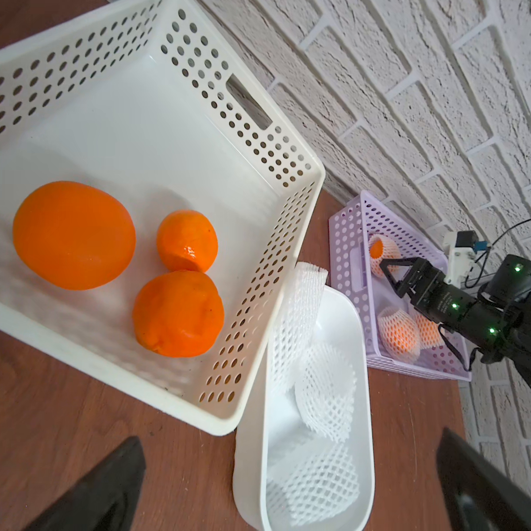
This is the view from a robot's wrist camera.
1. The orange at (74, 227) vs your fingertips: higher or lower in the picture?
Higher
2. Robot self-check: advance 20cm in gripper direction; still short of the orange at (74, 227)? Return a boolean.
False
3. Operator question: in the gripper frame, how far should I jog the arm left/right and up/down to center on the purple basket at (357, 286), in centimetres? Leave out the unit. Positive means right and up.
+9.3, -12.4
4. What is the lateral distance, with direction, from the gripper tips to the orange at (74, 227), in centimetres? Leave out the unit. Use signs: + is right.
-15.3
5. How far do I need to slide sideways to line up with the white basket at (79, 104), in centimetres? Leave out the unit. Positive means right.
-20.7
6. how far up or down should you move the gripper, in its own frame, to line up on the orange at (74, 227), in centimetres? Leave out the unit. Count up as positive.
+2.1
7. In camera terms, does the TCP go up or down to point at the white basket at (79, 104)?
up
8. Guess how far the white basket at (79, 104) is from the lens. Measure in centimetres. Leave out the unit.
29.0
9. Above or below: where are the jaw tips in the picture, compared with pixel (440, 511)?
Above
